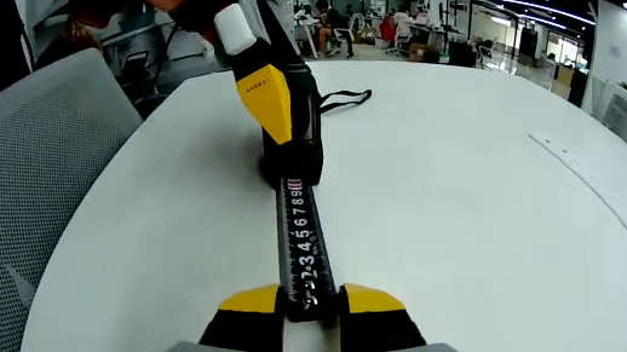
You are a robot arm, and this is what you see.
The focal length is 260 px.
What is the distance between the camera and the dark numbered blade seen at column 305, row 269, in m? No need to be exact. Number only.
0.12
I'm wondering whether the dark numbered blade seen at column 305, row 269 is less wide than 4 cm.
Yes.
